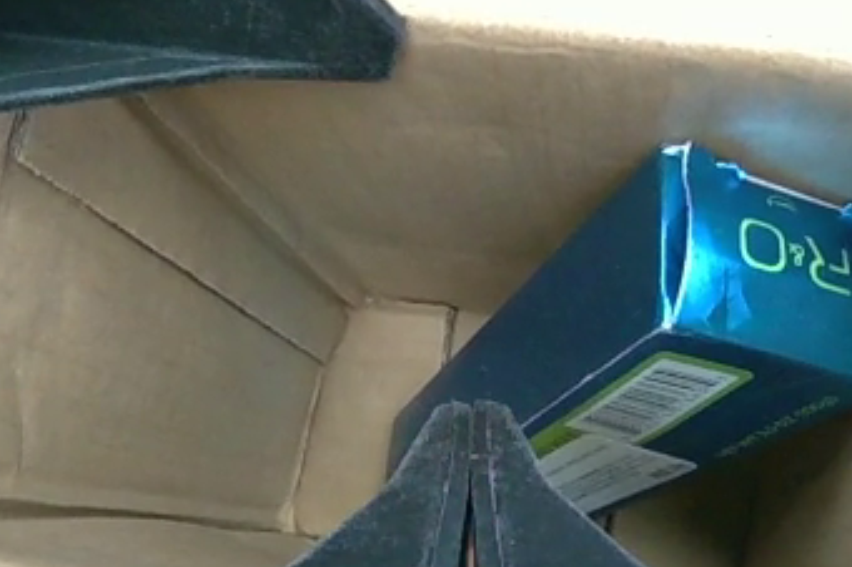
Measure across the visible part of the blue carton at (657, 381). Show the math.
Real size ≈ 6.2 cm
Opposite edges: (587, 222), (697, 470)
Apparent size = sqrt((697 - 587)^2 + (470 - 222)^2) = 271 px
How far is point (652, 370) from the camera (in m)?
0.18
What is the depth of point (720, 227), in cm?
17.8
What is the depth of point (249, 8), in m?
0.15
